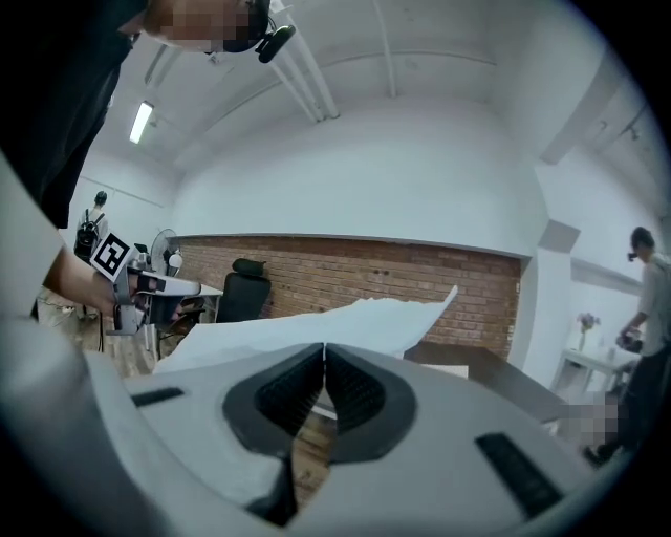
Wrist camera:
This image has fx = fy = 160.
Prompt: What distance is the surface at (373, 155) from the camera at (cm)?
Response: 109.9 cm

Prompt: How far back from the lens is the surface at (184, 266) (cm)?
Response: 220.3 cm

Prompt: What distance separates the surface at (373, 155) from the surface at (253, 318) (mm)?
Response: 1667 mm

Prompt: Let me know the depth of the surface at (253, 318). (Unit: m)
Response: 1.214 m

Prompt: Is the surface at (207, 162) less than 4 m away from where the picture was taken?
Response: Yes

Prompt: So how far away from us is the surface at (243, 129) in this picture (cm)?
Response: 178.5 cm

